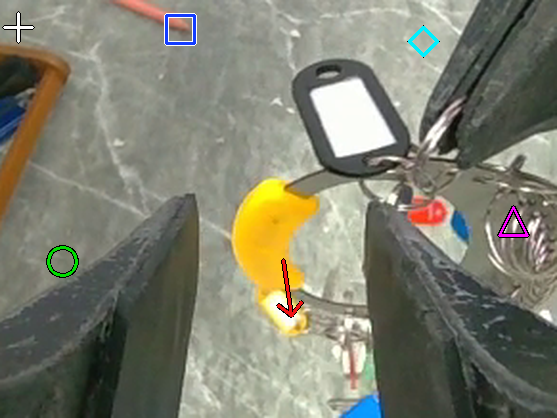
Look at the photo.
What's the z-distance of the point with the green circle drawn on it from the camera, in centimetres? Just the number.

63.3

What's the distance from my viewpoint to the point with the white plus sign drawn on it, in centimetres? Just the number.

73.9

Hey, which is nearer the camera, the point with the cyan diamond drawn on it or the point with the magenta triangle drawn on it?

point with the magenta triangle drawn on it

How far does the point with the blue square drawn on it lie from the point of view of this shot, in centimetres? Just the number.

71.8

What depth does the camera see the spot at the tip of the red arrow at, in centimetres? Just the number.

58.8

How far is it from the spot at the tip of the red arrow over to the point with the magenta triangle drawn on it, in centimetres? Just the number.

42.4

